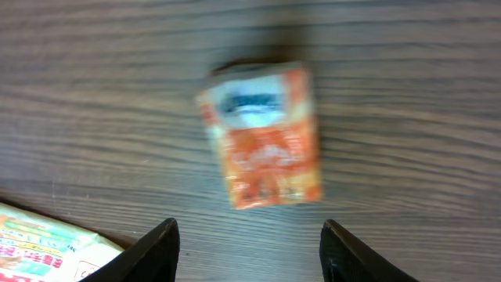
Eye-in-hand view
1. If I want the fingers aimed exactly at the package located at (x=254, y=99), how do I shift them without going forward? Give it in meters. Leave out the unit. Count right and up as positive.
(+0.003, +0.042)
2. How far does the hand have to reach forward to get level with the package located at (x=254, y=99)? Give it in meters. Leave out the unit.
0.034
